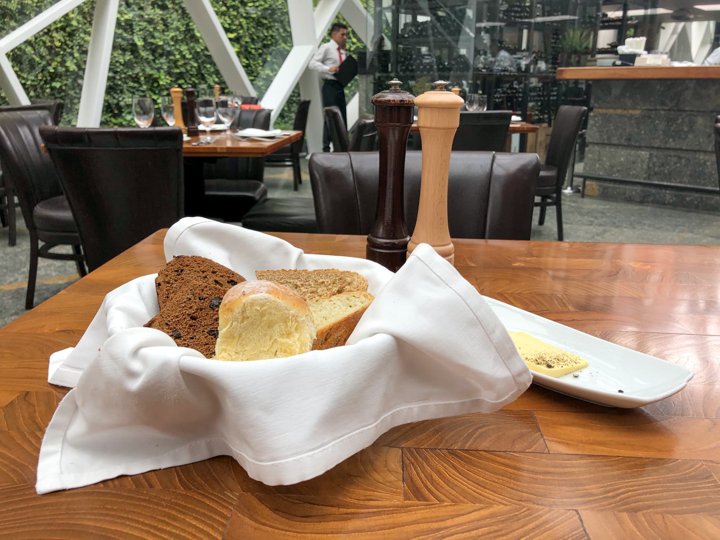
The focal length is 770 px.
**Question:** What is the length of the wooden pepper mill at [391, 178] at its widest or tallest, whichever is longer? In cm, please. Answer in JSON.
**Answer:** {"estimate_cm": 20.3}

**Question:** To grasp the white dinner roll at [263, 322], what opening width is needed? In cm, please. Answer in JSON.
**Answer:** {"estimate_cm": 7.1}

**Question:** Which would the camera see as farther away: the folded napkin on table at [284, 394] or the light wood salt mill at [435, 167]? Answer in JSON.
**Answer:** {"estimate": "light wood salt mill"}

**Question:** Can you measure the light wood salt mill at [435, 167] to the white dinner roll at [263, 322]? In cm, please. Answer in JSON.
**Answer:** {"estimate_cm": 29.6}

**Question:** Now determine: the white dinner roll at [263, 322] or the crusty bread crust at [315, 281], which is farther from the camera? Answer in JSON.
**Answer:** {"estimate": "crusty bread crust"}

